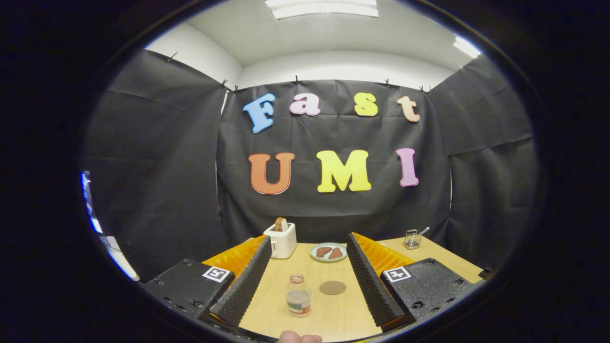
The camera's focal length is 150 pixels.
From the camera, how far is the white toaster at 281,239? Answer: 64.9 centimetres
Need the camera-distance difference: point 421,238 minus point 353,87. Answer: -34.1 centimetres
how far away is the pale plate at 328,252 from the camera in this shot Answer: 71.5 centimetres
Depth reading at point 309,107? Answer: 104.5 centimetres
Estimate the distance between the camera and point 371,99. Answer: 101.3 centimetres
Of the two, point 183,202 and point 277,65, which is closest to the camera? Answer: point 183,202
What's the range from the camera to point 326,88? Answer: 106.0 centimetres
